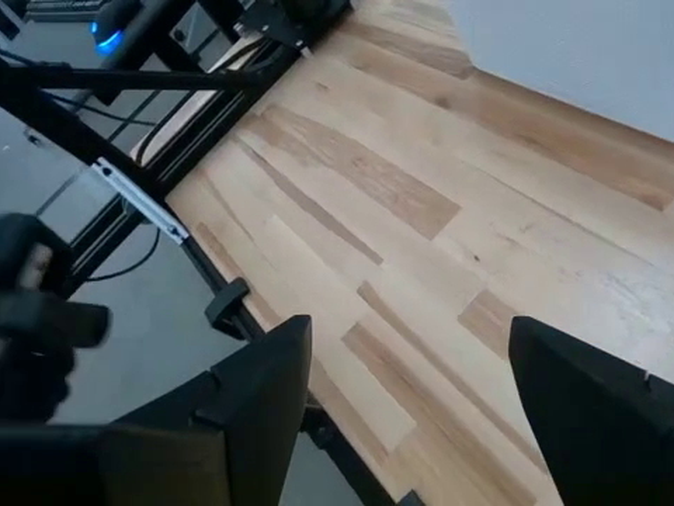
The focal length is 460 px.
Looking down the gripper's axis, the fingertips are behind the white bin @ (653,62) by 0.27 m.
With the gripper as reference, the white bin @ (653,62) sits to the right.
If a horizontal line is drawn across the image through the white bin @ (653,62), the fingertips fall below it.
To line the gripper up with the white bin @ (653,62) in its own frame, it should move 0.20 m to the right and 0.07 m up.
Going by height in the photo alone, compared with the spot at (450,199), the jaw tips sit lower.
